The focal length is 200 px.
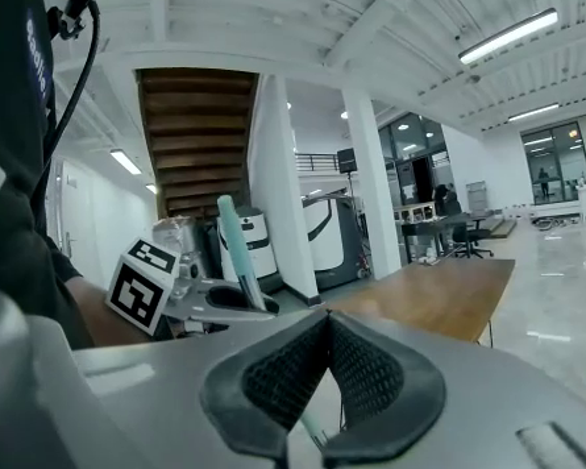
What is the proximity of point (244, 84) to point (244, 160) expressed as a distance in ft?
3.413

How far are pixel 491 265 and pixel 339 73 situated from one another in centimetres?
222.5

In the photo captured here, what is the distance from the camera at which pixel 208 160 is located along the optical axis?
8.230 ft

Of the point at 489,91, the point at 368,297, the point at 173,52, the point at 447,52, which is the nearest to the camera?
the point at 368,297

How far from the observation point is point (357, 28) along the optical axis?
115.8 cm

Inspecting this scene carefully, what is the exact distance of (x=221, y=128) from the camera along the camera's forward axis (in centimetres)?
219.4

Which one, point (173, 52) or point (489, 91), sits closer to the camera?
point (173, 52)

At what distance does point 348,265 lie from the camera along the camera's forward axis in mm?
2159

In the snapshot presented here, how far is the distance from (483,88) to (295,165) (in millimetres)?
3471

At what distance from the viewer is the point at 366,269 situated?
226.8 cm

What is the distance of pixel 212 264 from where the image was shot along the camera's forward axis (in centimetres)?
260.9

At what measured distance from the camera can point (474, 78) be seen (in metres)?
1.288

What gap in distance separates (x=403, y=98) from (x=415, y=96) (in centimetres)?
41.3

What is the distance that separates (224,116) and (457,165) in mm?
5597

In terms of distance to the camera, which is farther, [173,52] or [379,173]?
[379,173]

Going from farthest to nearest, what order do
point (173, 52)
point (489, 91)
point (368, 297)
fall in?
point (489, 91), point (173, 52), point (368, 297)

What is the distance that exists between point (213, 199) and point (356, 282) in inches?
95.49

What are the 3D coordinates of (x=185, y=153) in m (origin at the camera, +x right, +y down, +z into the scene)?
(-1.429, -0.999, 2.369)

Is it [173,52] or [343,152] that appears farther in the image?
[343,152]

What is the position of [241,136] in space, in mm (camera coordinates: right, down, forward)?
(-708, -1260, 2437)

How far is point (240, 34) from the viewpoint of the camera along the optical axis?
127.9 centimetres

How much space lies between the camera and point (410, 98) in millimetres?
2190

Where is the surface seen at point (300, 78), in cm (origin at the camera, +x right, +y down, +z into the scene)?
(2.3, -161.7, 172.2)
